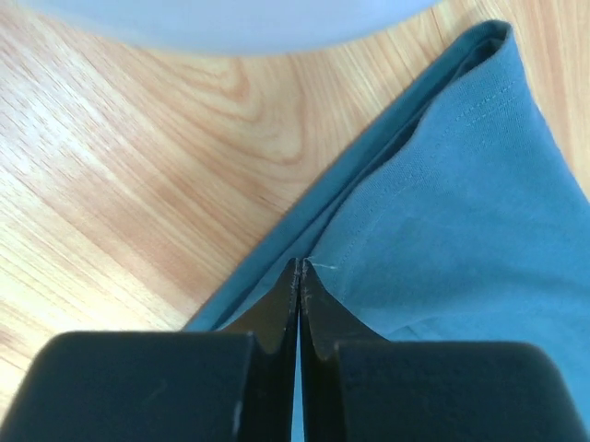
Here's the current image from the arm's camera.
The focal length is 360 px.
Give me the direct distance from pixel [502, 182] to pixel [513, 89].
A: 4.5 centimetres B: 8.2 centimetres
A
From the camera, how far is pixel [513, 89]?
A: 14.2 centimetres B: 6.6 centimetres
A
I'd like to know how much farther pixel [417, 34] is than pixel [39, 173] from where the camera is.
A: 6.3 centimetres B: 2.6 centimetres C: 4.1 centimetres
B
Length of the straight line joining pixel [553, 16] and pixel [417, 34]?
A: 7.1 centimetres B: 17.9 centimetres C: 11.3 centimetres
A
